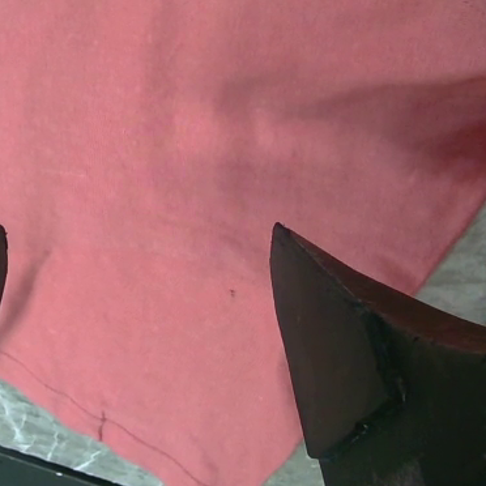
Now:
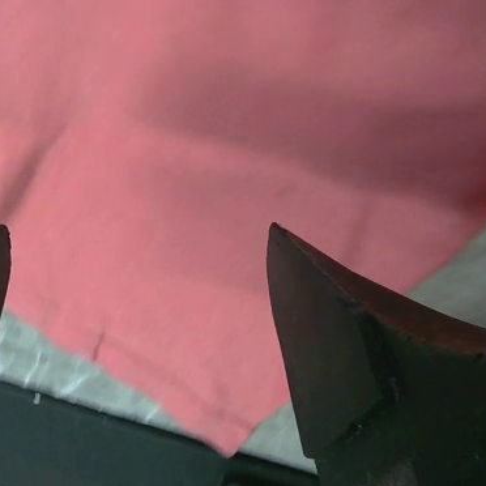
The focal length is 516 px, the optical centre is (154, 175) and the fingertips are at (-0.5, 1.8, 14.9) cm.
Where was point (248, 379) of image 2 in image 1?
[232, 456]
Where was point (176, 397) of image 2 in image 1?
[174, 473]
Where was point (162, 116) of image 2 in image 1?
[126, 238]
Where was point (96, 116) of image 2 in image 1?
[74, 239]
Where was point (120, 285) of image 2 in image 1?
[113, 373]
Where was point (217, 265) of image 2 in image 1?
[190, 355]
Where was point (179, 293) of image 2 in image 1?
[161, 379]
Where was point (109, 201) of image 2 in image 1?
[94, 305]
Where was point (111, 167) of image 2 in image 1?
[92, 278]
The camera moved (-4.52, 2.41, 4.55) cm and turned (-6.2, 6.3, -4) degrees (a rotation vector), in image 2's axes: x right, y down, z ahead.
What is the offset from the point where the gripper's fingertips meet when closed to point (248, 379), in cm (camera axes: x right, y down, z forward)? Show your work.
Match in image 1: (232, 456)
Lens distortion: small
Without the rotation = (232, 456) rotated by (6.2, -6.3, 4) degrees = (156, 388)
Shift in x = 156 - 248 = -92 px
Pixels from centre = 156 - 154 = 2 px
Depth = (focal length * move right - pixels from centre * move ahead) / shift = (516 * (-4.52) - 2 * 4.55) / (-92) = (-2332.32 - 9.1) / (-92) = -2341.42 / (-92) = 25.5 cm
Right of the camera = (x - centre x) * depth / focal length = (248 - 154) * 25.5 / 516 = 4.6 cm
Down from the camera = (y - centre y) * depth / focal length = (379 - 175) * 25.5 / 516 = 10.1 cm
From the fingertips = (right, down, depth) - fingertips = (4.6, 10.1, 25.5) - (-0.5, 1.8, 14.9) = (5.1, 8.3, 10.6) cm
Between the fingers? no
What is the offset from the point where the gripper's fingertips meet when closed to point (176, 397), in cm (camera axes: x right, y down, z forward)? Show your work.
Match in image 1: (174, 473)
Lens distortion: small
Without the rotation = (174, 473) rotated by (6.2, -6.3, 4) degrees = (100, 402)
Shift in x = 100 - 176 = -76 px
Pixels from centre = 100 - 154 = -54 px
Depth = (focal length * move right - pixels from centre * move ahead) / shift = (516 * (-4.52) - (-54) * 4.55) / (-76) = (-2332.32 - (-245.7)) / (-76) = -2086.62 / (-76) = 27.5 cm
Right of the camera = (x - centre x) * depth / focal length = (176 - 154) * 27.5 / 516 = 1.2 cm
Down from the camera = (y - centre y) * depth / focal length = (397 - 175) * 27.5 / 516 = 11.8 cm
From the fingertips = (right, down, depth) - fingertips = (1.2, 11.8, 27.5) - (-0.5, 1.8, 14.9) = (1.7, 10.0, 12.6) cm
Between the fingers? no
